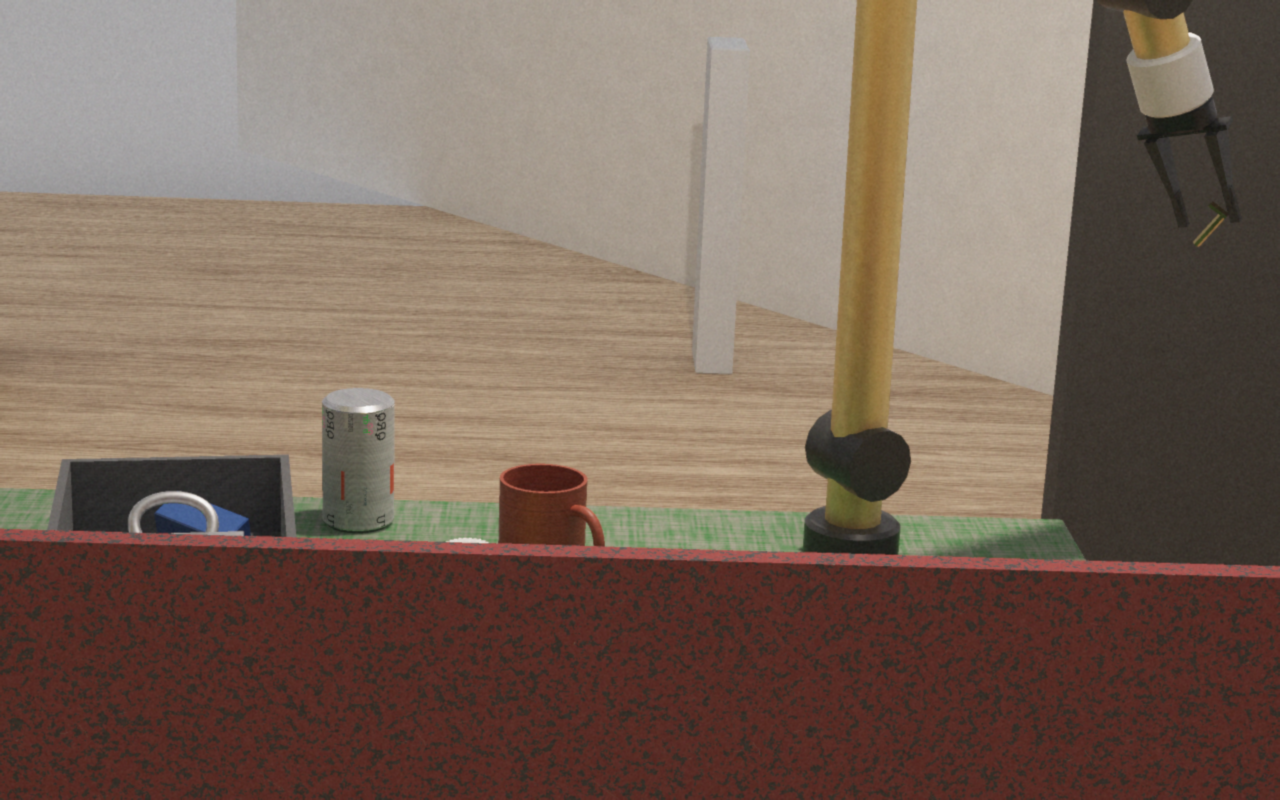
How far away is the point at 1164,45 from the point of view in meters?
2.01

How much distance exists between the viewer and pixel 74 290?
5.38 metres

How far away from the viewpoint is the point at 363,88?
6572mm

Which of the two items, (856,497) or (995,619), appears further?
(856,497)

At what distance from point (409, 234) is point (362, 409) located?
4159 mm

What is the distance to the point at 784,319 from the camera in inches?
211.92

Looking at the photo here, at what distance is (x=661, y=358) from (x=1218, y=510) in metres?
2.07

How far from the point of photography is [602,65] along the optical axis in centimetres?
576.4

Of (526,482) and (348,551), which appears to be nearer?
(348,551)

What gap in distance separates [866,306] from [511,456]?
244.6 cm

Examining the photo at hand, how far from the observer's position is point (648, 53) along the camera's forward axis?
562.6 cm

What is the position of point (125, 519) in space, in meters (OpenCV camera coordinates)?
(-0.463, 0.108, 1.970)

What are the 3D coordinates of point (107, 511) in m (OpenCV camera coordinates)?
(-0.478, 0.100, 1.965)

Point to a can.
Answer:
(358, 460)

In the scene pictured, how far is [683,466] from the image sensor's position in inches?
169.06

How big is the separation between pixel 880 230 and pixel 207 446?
2.63 m

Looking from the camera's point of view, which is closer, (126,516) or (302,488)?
(126,516)

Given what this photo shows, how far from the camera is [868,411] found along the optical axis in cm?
194.3
